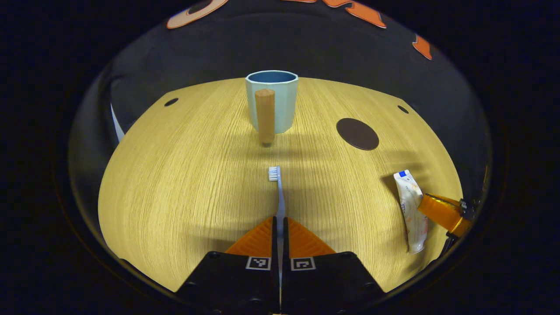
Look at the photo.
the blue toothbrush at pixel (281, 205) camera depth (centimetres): 15.3
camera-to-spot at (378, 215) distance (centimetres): 14.4
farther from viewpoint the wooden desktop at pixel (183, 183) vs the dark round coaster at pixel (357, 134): dark round coaster
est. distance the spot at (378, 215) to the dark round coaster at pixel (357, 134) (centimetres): 16.8
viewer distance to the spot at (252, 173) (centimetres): 18.4
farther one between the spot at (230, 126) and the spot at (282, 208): spot at (230, 126)
